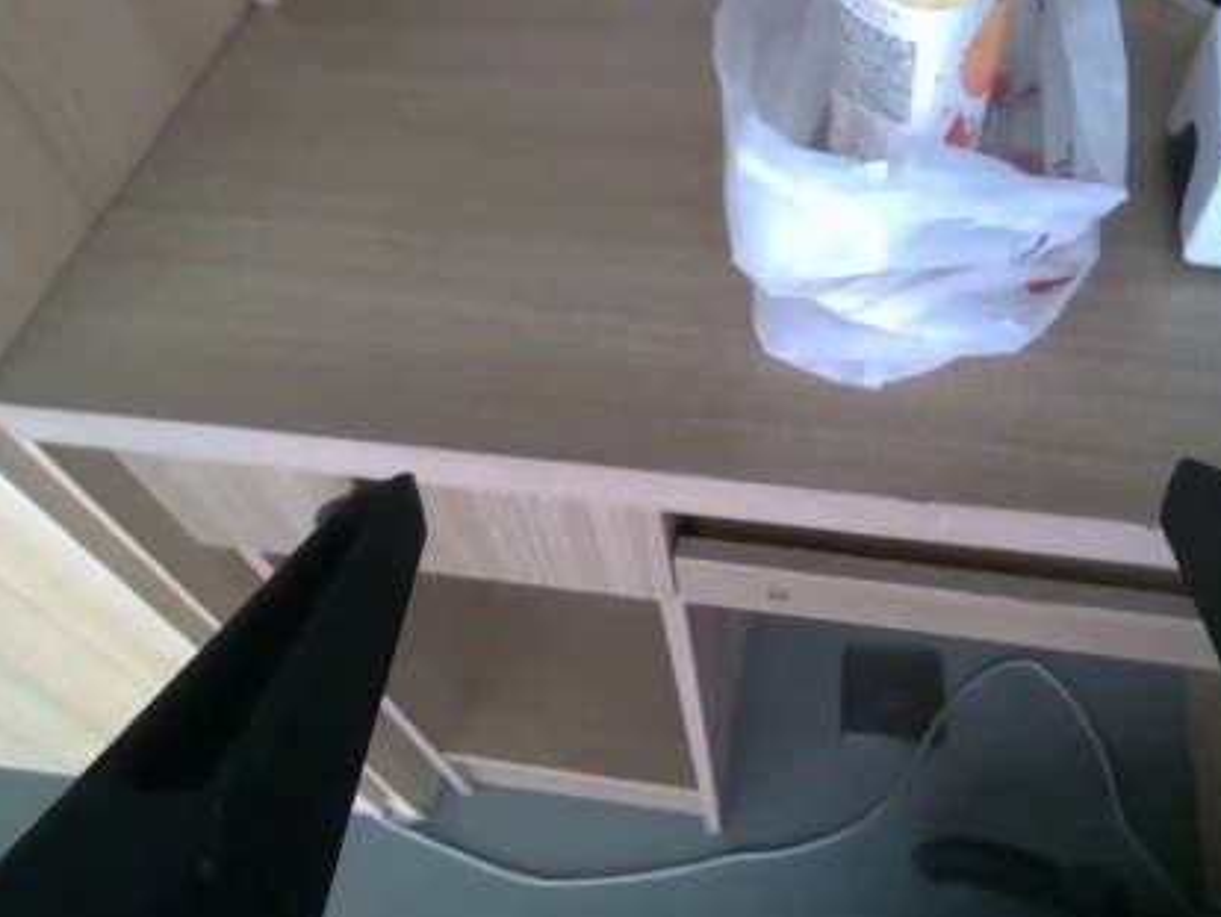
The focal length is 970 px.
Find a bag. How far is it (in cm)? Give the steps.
Pixel: (918, 199)
Edge pixels: (726, 191), (1125, 191)
Apparent size = 1125 - 726 = 399 px
Physical size ~ 15.8 cm
Distance = focal length * physical size / apparent size = 970 * 15.8 / 399 = 38.4 cm
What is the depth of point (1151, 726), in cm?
104.2
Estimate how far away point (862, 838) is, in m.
0.998
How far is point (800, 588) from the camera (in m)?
0.505
